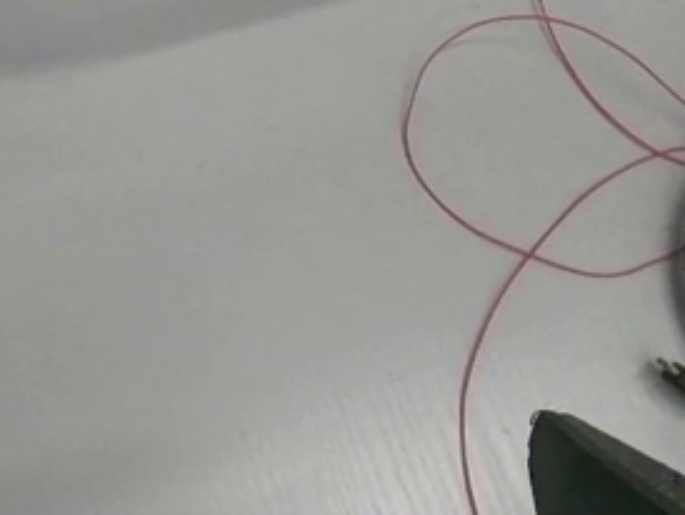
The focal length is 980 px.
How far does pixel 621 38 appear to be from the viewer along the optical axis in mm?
398

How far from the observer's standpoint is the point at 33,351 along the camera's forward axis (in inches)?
12.96

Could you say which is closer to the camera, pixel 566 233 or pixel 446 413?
pixel 446 413

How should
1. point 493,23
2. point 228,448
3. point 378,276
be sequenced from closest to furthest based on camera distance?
point 228,448, point 378,276, point 493,23

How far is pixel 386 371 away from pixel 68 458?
11.4cm

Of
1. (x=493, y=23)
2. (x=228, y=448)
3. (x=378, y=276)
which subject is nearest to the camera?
(x=228, y=448)

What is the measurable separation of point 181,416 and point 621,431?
0.155 m

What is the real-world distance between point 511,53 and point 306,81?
0.081 metres

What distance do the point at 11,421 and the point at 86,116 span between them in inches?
4.47

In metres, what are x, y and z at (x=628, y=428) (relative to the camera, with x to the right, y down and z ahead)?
(0.101, 0.061, 0.354)

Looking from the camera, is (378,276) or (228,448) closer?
(228,448)

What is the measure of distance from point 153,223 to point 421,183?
9.9 cm

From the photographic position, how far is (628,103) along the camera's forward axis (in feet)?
1.282

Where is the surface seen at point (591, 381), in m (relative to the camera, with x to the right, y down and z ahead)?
(0.088, 0.045, 0.357)

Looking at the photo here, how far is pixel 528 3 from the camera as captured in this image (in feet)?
1.301

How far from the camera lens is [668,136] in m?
0.389

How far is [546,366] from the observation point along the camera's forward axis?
1.168 ft

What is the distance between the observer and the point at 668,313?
0.369 metres

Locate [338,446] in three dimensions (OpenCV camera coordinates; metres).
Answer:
(-0.002, 0.065, 0.336)

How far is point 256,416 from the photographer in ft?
1.099

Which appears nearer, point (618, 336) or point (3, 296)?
point (3, 296)

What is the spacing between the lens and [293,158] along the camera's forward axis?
1.191ft

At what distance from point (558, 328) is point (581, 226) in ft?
0.133
